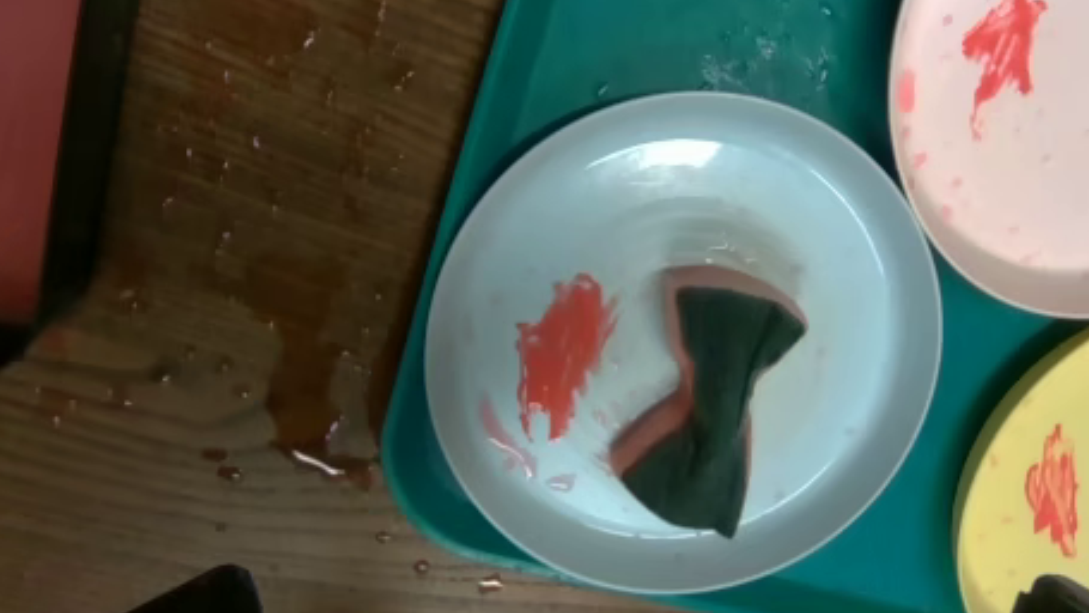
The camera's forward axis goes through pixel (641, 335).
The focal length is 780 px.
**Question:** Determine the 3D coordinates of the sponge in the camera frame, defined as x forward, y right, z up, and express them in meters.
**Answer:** [0.264, 0.033, 0.005]

